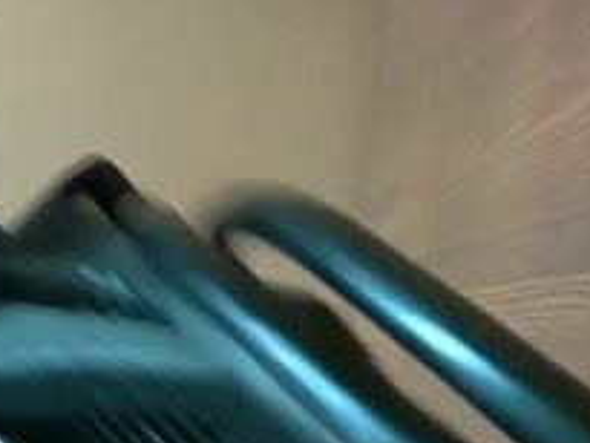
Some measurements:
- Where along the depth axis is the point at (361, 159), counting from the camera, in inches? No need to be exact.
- 45 in
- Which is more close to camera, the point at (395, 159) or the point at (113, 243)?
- the point at (113, 243)
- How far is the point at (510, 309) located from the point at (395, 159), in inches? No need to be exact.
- 13 in
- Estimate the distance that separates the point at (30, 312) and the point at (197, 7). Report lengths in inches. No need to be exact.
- 39 in
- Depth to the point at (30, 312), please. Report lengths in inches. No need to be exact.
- 6 in
